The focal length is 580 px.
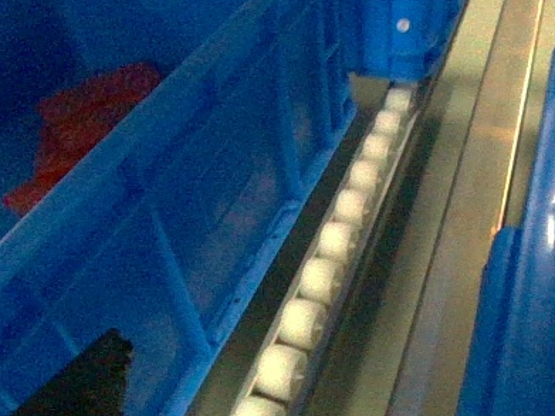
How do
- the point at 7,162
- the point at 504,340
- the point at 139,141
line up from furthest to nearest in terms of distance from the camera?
1. the point at 7,162
2. the point at 139,141
3. the point at 504,340

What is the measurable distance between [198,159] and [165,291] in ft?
0.211

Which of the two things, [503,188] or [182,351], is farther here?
[503,188]

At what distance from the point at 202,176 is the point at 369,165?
21.5 cm

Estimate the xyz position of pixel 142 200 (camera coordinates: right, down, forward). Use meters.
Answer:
(-0.055, -0.003, 0.238)

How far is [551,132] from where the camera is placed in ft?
0.714

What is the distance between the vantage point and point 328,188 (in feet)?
1.496

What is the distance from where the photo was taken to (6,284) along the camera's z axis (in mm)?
178

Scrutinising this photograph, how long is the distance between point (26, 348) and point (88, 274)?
34mm

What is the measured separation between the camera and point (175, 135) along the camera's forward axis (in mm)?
252

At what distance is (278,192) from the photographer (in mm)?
393

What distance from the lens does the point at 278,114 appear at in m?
0.365

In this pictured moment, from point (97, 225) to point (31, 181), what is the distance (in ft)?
0.936

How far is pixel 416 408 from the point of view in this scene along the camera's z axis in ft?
0.967

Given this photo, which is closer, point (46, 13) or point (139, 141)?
point (139, 141)

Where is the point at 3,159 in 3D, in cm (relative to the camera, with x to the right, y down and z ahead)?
(-23.6, -4.2, 50.7)

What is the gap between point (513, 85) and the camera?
0.509 meters

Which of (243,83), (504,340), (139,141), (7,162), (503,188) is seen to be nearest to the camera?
(504,340)

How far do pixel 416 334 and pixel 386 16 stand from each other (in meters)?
0.286

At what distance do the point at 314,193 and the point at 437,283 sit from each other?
0.445 ft

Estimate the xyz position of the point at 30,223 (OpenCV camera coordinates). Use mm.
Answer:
(-82, 5, 195)

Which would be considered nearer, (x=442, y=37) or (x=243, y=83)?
(x=243, y=83)

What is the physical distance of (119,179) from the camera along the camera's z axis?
0.222 m
